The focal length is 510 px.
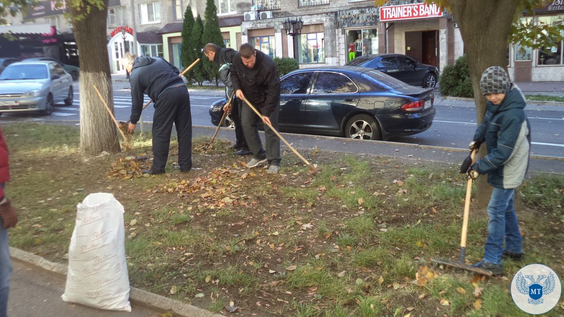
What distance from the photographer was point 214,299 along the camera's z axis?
402 cm

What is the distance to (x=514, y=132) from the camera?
3863 mm

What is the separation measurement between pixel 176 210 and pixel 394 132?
5.08 meters

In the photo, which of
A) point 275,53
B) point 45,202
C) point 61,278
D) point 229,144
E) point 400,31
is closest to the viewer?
point 61,278

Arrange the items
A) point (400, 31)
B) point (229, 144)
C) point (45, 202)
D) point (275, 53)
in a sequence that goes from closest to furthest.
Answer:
point (45, 202) → point (229, 144) → point (400, 31) → point (275, 53)

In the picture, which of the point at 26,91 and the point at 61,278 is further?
the point at 26,91

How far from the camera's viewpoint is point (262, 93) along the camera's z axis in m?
7.67

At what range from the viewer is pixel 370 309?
12.1 feet

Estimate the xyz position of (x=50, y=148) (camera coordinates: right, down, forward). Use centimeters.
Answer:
(-441, -19, 975)

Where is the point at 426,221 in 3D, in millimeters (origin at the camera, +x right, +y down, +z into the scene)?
(1516, 659, 5344)

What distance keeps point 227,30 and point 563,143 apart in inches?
1198

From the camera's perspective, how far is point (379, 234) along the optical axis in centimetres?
502

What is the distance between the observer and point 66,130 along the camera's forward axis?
1202cm

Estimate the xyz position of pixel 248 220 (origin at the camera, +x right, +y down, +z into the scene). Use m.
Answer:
(-0.37, 0.69, 5.68)

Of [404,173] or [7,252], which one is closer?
[7,252]

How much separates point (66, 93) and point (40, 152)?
34.4 ft

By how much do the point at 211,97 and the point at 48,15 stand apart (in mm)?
40743

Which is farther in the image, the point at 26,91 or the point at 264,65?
the point at 26,91

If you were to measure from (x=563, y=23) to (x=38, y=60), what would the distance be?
17.7m

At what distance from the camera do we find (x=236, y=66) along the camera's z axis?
757 cm

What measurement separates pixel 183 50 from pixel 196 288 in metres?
25.7

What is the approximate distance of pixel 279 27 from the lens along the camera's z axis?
33000mm

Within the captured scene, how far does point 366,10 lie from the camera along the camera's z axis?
29.0 metres
